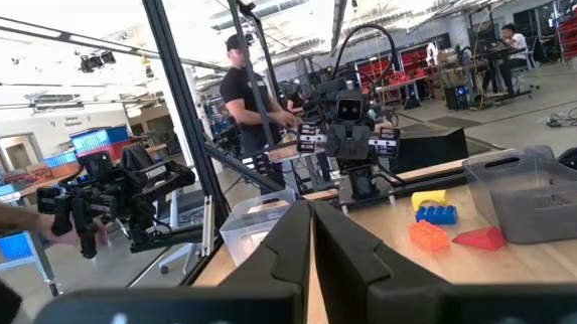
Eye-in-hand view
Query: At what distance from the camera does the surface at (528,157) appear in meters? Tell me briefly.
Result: 0.6 metres or so.
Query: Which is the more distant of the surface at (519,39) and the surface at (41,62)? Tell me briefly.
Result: I think the surface at (519,39).
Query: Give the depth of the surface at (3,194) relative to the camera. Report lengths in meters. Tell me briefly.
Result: Estimated at 2.7 metres.
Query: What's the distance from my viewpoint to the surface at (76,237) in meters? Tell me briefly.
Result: I'd say 0.7 metres.
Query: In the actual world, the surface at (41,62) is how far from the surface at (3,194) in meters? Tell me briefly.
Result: ~2.4 metres
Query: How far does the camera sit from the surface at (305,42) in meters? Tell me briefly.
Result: About 5.2 metres from the camera.
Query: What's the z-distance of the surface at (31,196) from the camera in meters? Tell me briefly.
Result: About 2.8 metres.
